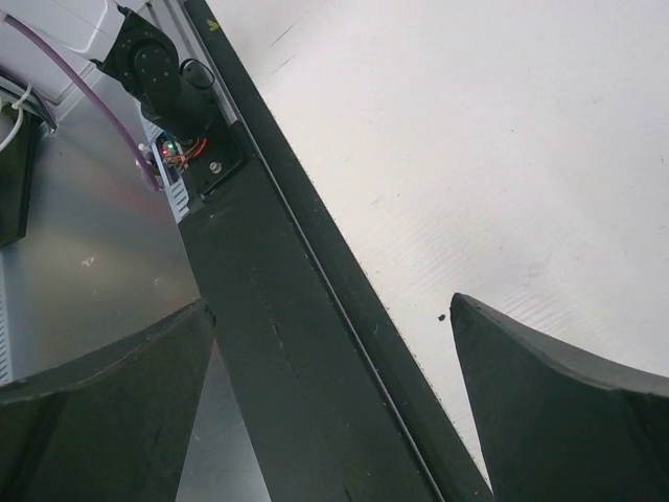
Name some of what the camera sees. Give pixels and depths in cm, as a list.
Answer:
- black base rail (303, 345): 36.6 cm

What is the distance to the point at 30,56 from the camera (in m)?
0.640

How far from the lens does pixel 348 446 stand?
12.81 inches

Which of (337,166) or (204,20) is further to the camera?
(204,20)

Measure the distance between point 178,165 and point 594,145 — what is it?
1.456 feet

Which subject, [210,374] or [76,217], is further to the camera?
[76,217]

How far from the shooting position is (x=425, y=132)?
0.370 meters

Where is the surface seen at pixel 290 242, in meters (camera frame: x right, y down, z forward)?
(-0.045, -0.014, 0.403)

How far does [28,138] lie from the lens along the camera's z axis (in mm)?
683

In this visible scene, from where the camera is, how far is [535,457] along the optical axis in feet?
0.285

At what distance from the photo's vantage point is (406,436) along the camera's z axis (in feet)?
1.027

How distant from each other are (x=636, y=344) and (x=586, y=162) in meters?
0.134

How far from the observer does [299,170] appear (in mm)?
430

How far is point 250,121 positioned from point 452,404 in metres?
0.374

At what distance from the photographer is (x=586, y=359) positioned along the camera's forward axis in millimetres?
86

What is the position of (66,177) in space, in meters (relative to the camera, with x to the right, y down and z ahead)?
(-0.421, -0.124, 0.631)

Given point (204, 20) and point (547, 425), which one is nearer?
point (547, 425)

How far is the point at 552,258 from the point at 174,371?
27.6 centimetres
